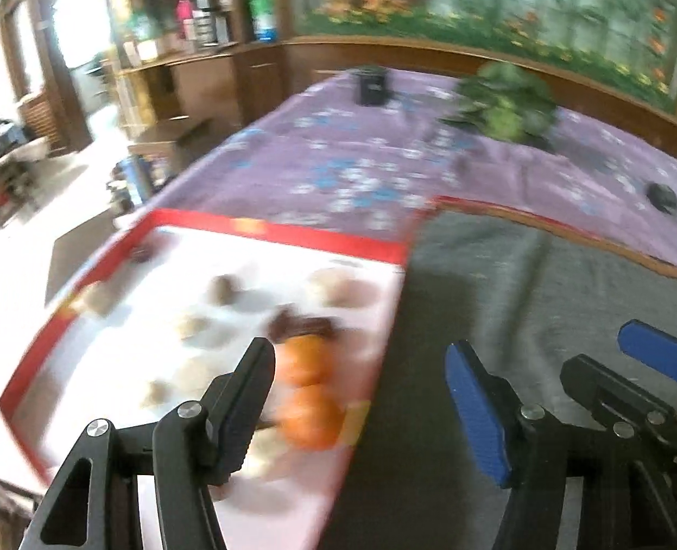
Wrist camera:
more distant: the spot at pixel x=270, y=536 or the spot at pixel x=278, y=101: the spot at pixel x=278, y=101
which nearer the spot at pixel x=434, y=67 or the red tray at pixel x=308, y=235: the red tray at pixel x=308, y=235
the spot at pixel x=152, y=99 or the spot at pixel x=90, y=304 farther away: the spot at pixel x=152, y=99
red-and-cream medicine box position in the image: red-and-cream medicine box not found
